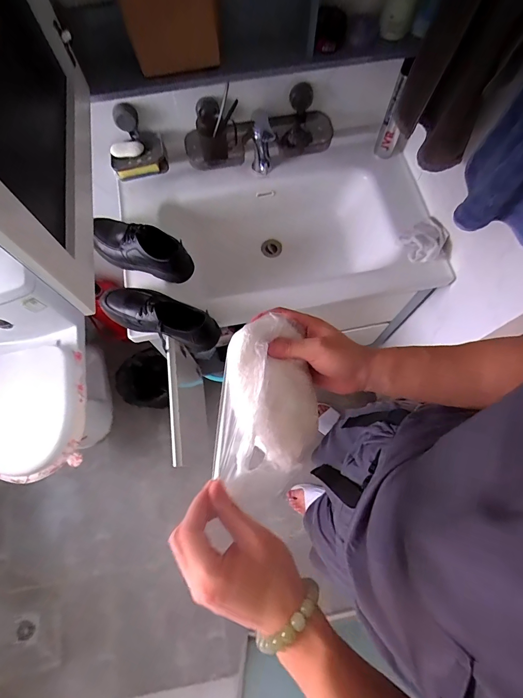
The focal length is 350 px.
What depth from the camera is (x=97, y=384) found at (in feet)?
4.951

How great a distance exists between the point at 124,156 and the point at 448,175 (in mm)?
791

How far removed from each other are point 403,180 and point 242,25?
1.831 feet

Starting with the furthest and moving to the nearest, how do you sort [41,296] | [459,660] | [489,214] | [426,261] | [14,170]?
[41,296], [426,261], [14,170], [489,214], [459,660]

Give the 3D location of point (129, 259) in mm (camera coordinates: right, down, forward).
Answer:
(-318, -217, 836)

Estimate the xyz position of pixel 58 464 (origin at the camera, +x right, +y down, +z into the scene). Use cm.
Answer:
(-65.3, 37.1, 110.8)

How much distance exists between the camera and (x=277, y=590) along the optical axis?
0.289 metres

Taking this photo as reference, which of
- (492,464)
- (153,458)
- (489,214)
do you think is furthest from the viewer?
(153,458)

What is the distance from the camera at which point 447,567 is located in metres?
0.259

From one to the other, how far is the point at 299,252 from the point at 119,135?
59.7cm

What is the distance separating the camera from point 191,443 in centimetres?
143.1

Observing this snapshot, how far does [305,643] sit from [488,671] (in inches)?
5.00

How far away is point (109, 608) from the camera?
4.203ft

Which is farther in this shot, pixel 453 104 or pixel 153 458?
pixel 153 458

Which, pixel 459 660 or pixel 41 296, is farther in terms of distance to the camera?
pixel 41 296

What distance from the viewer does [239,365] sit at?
1.207 ft

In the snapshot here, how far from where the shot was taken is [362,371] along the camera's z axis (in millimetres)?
383

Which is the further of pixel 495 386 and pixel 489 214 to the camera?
pixel 489 214

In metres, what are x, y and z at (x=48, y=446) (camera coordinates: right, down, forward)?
(-0.678, 0.311, 1.101)

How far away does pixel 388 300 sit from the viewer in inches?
38.01

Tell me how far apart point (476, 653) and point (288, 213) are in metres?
1.033

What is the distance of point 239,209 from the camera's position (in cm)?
104.7

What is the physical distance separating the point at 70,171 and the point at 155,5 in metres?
0.376
